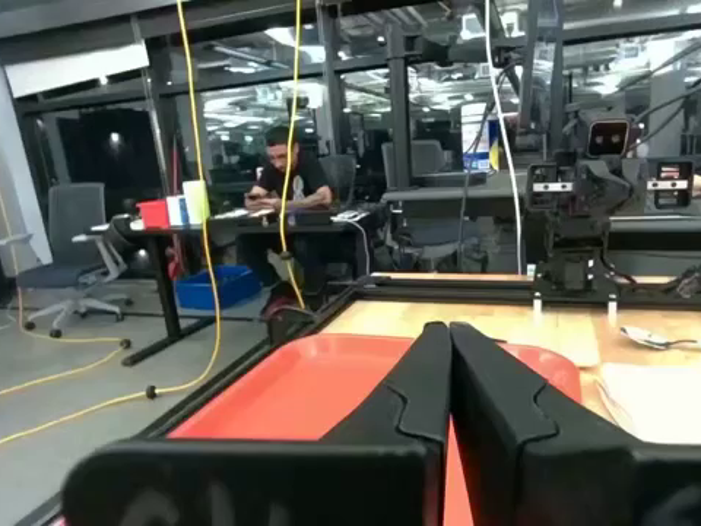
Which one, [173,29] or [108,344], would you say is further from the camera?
[173,29]

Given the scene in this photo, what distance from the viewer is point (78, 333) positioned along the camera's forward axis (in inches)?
141.23

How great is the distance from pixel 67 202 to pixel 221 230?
80.03 inches

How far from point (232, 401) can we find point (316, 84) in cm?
371.9

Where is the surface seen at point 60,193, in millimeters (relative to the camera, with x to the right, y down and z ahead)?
(-2194, -527, 3778)

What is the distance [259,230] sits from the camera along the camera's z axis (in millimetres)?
2289

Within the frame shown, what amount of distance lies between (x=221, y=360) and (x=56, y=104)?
310.4cm

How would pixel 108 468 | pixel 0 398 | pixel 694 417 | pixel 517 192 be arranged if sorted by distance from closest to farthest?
1. pixel 108 468
2. pixel 694 417
3. pixel 517 192
4. pixel 0 398

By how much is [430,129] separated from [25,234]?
3.334 meters

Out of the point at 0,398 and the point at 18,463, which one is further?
the point at 0,398

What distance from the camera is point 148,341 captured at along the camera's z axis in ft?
10.792

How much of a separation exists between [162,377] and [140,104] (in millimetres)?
2617

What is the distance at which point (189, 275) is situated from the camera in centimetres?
387.9

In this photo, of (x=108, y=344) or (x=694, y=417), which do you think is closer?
(x=694, y=417)

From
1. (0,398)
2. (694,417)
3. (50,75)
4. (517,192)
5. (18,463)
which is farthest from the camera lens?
(50,75)

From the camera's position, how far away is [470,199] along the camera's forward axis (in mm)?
1098

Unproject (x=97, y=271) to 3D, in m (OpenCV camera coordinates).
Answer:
(-1.938, 0.063, 3.798)

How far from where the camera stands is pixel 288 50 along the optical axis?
403.5 cm

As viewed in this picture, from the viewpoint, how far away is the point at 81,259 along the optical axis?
12.521 ft

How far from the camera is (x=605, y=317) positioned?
25.76 inches

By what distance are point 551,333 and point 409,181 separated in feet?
2.329

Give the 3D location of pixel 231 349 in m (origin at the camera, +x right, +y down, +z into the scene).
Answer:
(-0.733, 0.542, 3.011)

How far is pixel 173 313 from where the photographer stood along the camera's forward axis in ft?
10.791
